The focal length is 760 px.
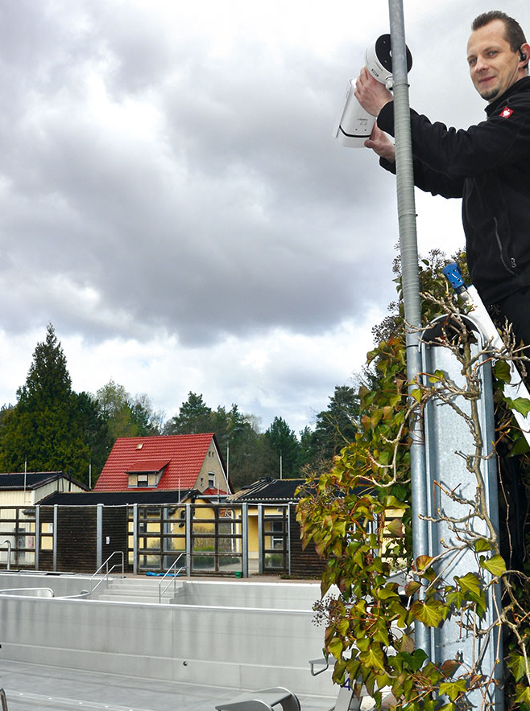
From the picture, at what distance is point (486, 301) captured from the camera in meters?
2.41

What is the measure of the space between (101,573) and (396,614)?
80.3ft

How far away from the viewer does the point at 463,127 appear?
8.25 feet

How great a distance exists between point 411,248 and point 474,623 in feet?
3.80

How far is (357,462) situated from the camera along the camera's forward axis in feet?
8.82

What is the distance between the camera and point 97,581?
22962mm

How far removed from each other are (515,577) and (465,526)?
0.31m

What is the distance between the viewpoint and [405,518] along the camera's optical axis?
2.52 metres

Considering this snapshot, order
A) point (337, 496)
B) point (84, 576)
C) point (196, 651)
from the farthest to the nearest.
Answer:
1. point (84, 576)
2. point (196, 651)
3. point (337, 496)

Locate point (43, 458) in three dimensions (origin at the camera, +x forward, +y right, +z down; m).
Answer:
(55.80, -16.14, 7.46)

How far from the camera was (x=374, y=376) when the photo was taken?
283 cm

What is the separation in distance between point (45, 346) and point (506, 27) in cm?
6201

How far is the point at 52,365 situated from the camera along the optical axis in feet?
198

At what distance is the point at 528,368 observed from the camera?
226 centimetres

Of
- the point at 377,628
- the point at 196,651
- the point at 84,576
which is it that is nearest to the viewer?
the point at 377,628

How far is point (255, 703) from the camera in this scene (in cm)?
653

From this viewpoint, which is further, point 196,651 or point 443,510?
point 196,651

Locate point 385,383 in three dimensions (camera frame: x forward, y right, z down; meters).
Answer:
(2.60, 0.41, 0.10)

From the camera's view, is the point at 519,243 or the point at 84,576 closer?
the point at 519,243

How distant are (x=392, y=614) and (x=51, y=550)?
2653 cm

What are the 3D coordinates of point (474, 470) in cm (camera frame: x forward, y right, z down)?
(220, 61, 34)

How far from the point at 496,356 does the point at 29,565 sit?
27.6 m

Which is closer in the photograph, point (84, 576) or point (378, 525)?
point (378, 525)
